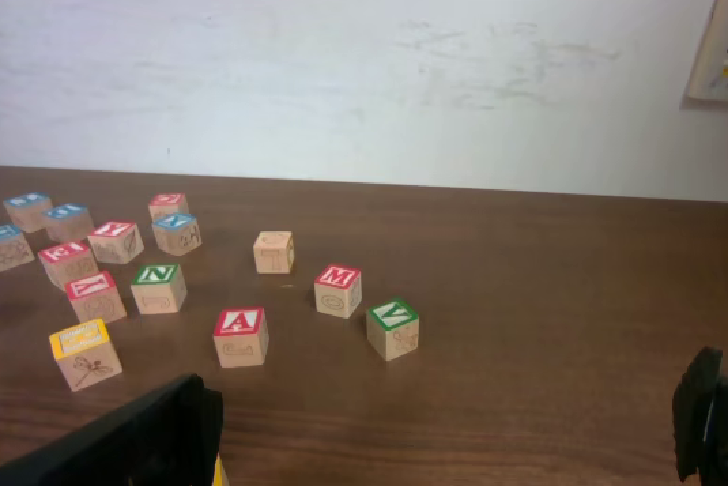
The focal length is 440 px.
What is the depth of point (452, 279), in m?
0.43
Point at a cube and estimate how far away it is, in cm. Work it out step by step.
Pixel: (85, 355)
Endpoints: (74, 327), (96, 383)
Size in the image = √((96 − 74)² + (383 − 327)²) = 60 px
True size ≈ 4.1 cm
Depth = focal length × true size / size in the image = 440 × 4.1 / 60 = 30.1 cm
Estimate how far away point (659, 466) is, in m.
0.27
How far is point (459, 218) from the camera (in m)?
0.54
